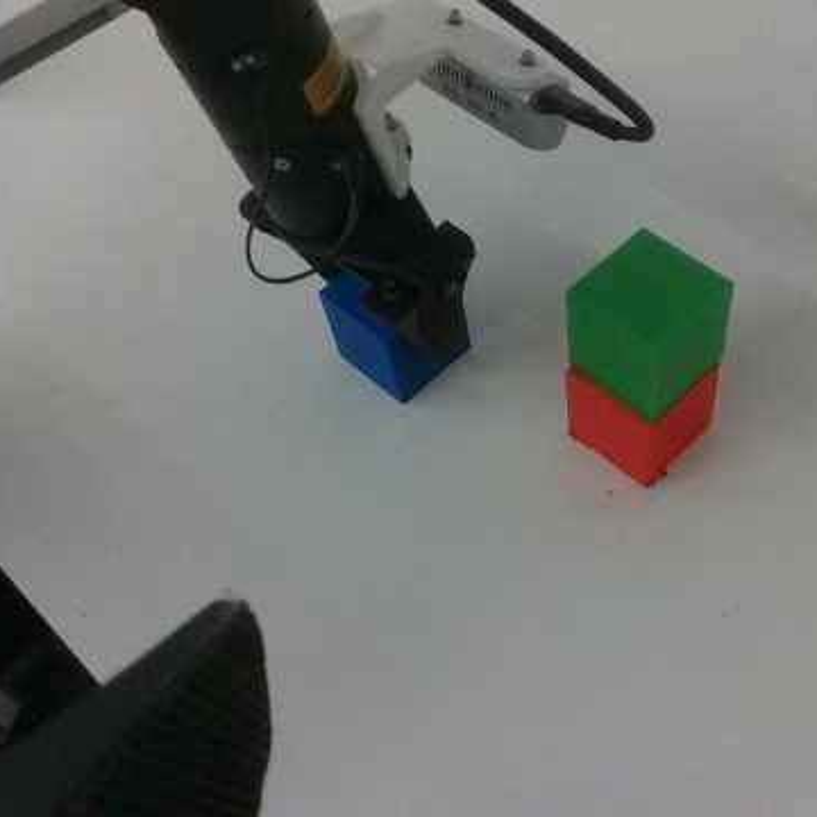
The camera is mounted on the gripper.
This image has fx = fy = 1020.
Q: Would a line sliding down from the top of the photo reach the red cube located at [641, 443] before the green cube located at [650, 302]?
A: No
Q: For someone behind the camera facing the same way, is the red cube located at [641, 443] on their right-hand side?
A: Yes
Q: With y pointing up, when moving the mouse from the red cube located at [641, 443] to the green cube located at [650, 302], is the vertical offset positive or negative?
A: Positive
